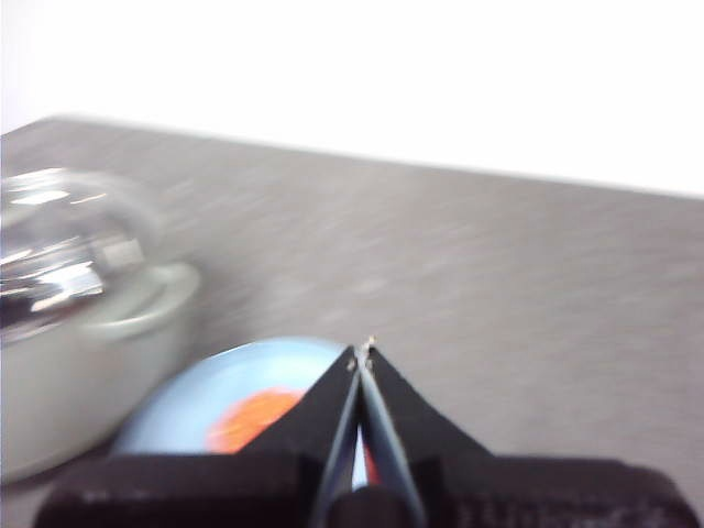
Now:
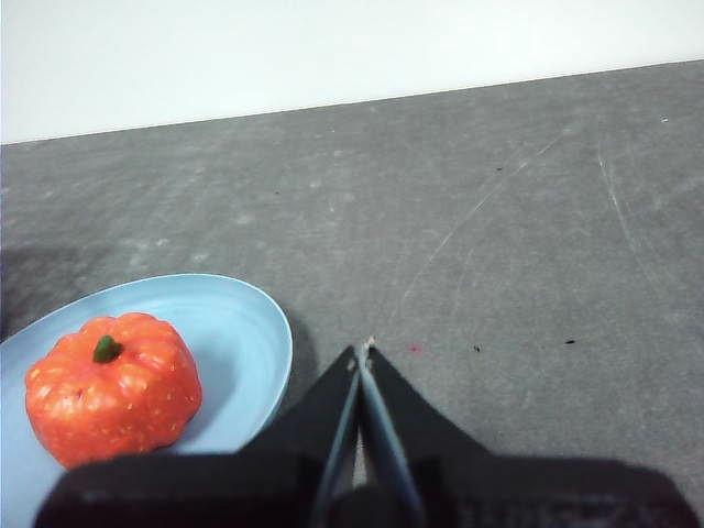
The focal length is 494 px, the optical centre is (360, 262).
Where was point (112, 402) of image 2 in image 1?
hidden
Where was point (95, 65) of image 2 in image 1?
[267, 87]
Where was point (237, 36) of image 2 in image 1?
[395, 92]
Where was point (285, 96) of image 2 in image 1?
[423, 149]
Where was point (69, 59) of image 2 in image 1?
[247, 77]
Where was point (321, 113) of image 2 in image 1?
[452, 176]
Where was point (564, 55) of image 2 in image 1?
[702, 178]
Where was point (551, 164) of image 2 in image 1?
[659, 309]
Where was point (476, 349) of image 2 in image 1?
hidden
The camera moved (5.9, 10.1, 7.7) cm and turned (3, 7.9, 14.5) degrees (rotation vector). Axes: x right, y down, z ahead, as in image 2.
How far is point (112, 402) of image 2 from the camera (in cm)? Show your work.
In image 1: hidden, so can't triangulate
Depth by eye ~ 22.4 cm
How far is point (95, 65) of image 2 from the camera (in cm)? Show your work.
In image 1: (267, 87)
Lens distortion: small
Corrected for the turn = (267, 87) rotated by (-3, -7.9, -14.5) degrees = (157, 147)
Parallax in y = 147 - 65 = 82 px
Pixels from centre = 147 - 262 = -115 px
Depth = (focal length * move down - pixels from centre * move ahead) / parallax = (494 * 10.1 - (-115) * 7.7) / 82 = (4989.4 - (-885.5)) / 82 = 5874.9 / 82 = 71.6 cm
